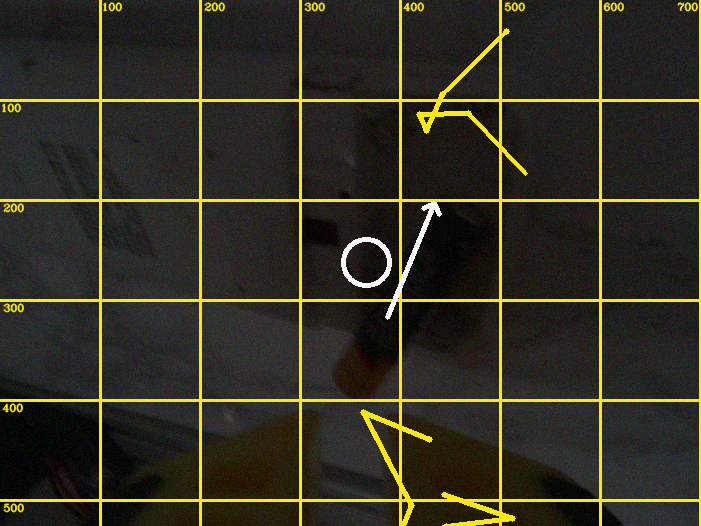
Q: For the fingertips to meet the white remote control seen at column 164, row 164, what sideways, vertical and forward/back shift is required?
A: 1.3 inches left, 2.2 inches up, 0.3 inches forward
